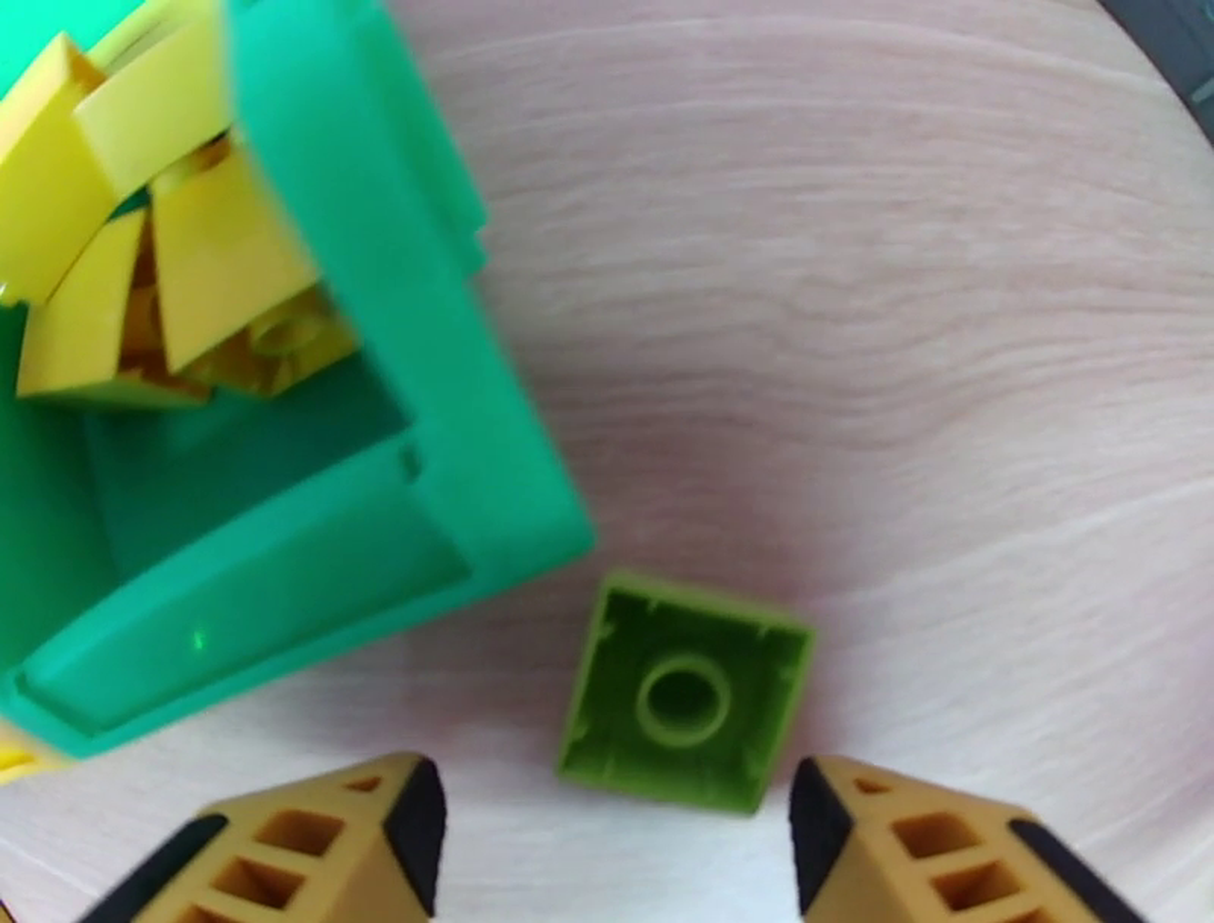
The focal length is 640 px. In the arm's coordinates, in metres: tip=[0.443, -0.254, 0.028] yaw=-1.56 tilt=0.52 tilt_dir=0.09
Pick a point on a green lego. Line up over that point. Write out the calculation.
Green lego: pixel (710, 665)
Going straight down, the gripper lands at: (628, 786)
Offset right in the picture ≈ 0.012 m
Offset up in the picture ≈ 0.021 m
Picture right, in the arm's axes = (cos(yaw), sin(yaw)) = (cos(-1.56), sin(-1.56)) = (0.011, -1.000)
Picture up, in the arm's axes = (-sin(yaw), cos(yaw)) = (1.000, 0.011)
Move = offset right × picture right + offset up × picture up = 0.012 × (0.011, -1.000) + 0.021 × (1.000, 0.011) = (0.021, -0.012) m
New position = tip + move = (0.443, -0.254) + (0.021, -0.012) = (0.464, -0.266) m
Distance to move = √(0.021² + (-0.012)²) = 0.024 m
Lined up to begin with (within 0.02 m)? 0.024 ≥ 0.02, so no
